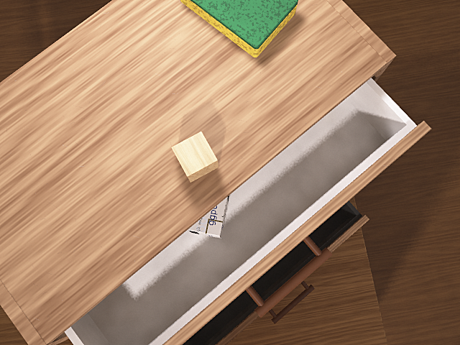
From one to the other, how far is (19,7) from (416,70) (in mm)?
1623

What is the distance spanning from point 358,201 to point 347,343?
0.84m

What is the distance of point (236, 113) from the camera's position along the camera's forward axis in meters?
0.47

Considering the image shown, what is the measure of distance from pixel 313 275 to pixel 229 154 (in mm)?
567

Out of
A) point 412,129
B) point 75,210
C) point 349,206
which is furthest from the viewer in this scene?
point 349,206

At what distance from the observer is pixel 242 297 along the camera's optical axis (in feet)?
3.04

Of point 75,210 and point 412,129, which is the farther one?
point 412,129

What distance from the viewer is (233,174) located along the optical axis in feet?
1.51

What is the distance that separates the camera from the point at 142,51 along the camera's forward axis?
0.49m

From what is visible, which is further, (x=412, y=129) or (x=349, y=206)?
(x=349, y=206)

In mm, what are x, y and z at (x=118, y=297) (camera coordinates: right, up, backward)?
(-132, -147, -534)

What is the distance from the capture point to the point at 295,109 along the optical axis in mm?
473

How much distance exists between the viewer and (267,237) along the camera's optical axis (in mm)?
546

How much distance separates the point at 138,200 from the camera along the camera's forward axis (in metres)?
0.46

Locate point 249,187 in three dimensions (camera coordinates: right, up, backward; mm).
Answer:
(24, -18, -558)

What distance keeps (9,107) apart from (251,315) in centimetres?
56.4

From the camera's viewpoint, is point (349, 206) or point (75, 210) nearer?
point (75, 210)

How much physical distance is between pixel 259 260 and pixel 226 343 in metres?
0.42

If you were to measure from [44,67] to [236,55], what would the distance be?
0.677ft

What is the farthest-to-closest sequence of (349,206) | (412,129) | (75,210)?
(349,206) > (412,129) > (75,210)

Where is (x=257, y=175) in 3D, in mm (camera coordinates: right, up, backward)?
(34, -4, -561)

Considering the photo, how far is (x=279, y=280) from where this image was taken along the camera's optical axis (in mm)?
893

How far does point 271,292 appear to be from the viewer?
2.832ft
